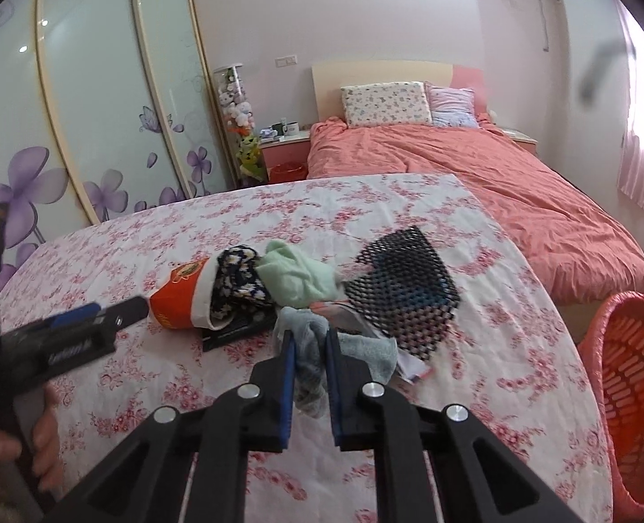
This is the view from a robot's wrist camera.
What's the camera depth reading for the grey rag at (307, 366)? The grey rag at (307, 366) sits about 11cm away.
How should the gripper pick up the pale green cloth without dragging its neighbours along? Pinch a raised fold near its top and lift it slowly straight up so the items beside it stay put.
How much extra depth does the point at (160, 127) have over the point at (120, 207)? 29cm, approximately.
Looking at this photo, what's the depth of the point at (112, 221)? That's 49cm.
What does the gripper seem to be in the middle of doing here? It seems to be picking up or sorting small cloth items from a pile on a covered table.
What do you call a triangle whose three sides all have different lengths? A scalene triangle
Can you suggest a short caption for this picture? Gripper reaching for a cloth pile in a bedroom
